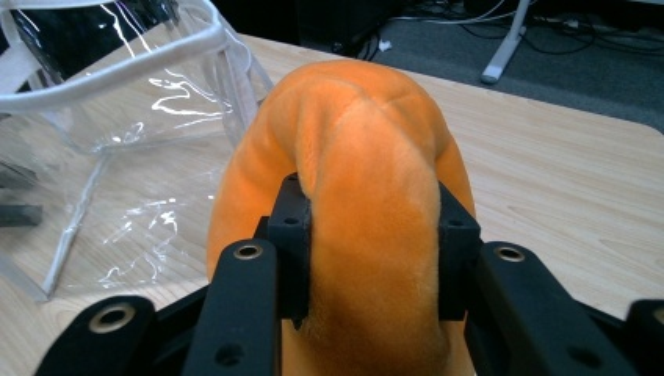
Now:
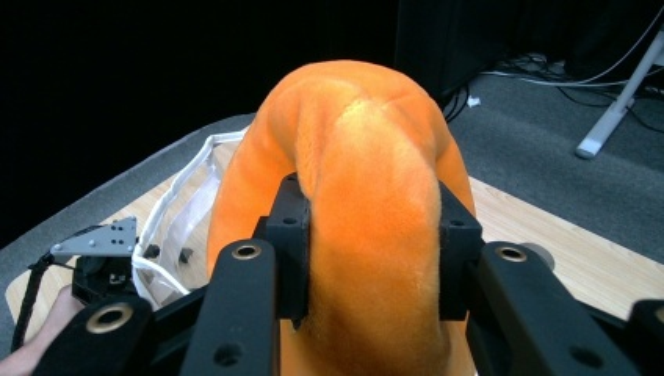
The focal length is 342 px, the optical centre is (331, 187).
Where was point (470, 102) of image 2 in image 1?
[381, 47]
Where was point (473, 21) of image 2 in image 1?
out of view
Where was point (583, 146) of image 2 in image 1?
[487, 72]
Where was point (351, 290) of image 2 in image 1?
moved
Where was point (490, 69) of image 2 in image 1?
[398, 15]
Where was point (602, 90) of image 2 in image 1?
[498, 23]
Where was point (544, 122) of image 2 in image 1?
[451, 57]
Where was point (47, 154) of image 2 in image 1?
out of view
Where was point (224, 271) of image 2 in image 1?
on the gripper
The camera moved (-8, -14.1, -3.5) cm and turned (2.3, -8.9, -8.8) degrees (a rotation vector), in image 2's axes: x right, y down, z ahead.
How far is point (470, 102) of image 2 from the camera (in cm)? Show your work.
Match in image 1: (381, 47)
Lens distortion: small
With the camera's turn undone = (381, 47) rotated by (-2.3, 8.9, 8.8) degrees = (456, 71)
Disparity in y = 71 - 102 = -31 px
Pixels from centre = 71 - 187 = -116 px
Depth = (focal length * move down - pixels from centre * move ahead) / disparity = (342 * (-14.1) - (-116) * (-3.5)) / (-31) = (-4822.2 - 406) / (-31) = -5228.2 / (-31) = 168.7 cm
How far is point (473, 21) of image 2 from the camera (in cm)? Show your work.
Match in image 1: out of view, so can't triangulate
Depth: about 145.9 cm
